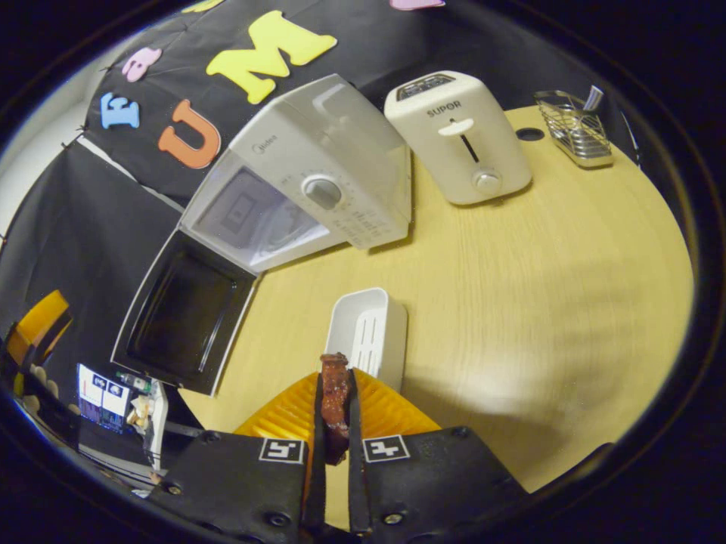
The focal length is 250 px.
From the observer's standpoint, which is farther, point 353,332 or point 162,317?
point 162,317

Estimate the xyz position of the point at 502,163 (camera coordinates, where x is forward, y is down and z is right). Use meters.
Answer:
(0.216, -0.140, 0.166)

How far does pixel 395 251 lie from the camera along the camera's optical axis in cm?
34.1

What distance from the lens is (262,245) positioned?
1.614 feet

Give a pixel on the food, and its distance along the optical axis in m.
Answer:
(334, 400), 0.102 m

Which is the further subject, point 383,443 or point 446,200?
point 446,200

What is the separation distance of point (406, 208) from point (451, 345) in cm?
20.4

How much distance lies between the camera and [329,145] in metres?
0.205

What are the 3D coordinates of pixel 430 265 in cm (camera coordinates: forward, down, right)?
(29.2, -0.9, 8.5)

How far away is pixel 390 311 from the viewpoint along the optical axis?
0.225 m

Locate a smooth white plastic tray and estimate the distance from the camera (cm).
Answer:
(368, 329), 26.7 cm

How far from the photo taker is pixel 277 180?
23.4 cm

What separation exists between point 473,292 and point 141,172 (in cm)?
121.1

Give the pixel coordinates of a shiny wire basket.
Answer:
(572, 128)

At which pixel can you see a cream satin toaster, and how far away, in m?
(459, 136), 0.198 m

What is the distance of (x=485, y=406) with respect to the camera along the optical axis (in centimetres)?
15.7

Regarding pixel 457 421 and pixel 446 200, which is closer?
pixel 457 421

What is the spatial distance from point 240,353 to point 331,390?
412 millimetres

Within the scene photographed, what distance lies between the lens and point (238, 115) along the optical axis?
0.530m

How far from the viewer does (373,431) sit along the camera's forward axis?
0.077 meters

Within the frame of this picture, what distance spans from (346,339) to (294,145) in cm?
24.0
